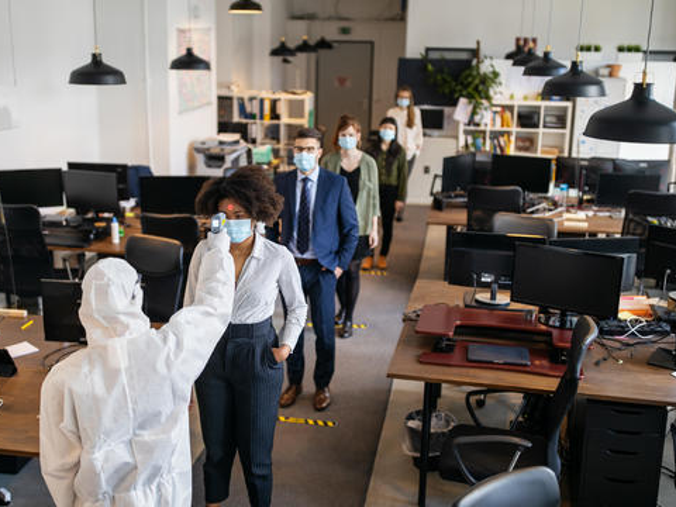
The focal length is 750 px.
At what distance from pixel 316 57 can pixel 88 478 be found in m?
14.0

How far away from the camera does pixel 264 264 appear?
352 cm

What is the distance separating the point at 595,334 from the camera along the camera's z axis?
3314 millimetres

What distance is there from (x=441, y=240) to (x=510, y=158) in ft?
6.61

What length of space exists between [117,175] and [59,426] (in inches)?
205

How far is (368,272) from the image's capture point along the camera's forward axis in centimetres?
867

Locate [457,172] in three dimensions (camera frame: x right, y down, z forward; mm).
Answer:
(1362, -930, 8731)

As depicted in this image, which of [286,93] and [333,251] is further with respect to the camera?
[286,93]

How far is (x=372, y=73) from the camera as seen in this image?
15353 millimetres

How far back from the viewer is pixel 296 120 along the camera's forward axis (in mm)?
11677

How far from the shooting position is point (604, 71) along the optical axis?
11.8 meters

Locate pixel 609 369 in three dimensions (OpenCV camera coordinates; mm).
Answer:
(1396, 599, 3968)

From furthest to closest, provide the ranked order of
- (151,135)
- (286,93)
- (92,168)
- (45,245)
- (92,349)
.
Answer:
(286,93) → (151,135) → (92,168) → (45,245) → (92,349)

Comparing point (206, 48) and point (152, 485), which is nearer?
point (152, 485)

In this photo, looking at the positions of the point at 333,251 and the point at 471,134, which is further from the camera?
the point at 471,134

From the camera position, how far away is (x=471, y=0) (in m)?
12.1

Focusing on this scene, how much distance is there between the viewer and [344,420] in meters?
5.12

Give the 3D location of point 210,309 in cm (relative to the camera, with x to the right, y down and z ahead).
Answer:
(-48, 21, 279)

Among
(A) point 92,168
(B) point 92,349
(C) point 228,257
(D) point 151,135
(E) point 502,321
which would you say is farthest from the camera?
(D) point 151,135

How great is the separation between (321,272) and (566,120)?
8393 millimetres

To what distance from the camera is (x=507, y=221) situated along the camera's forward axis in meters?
5.97

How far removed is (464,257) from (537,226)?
1393 mm

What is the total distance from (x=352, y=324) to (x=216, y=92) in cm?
543
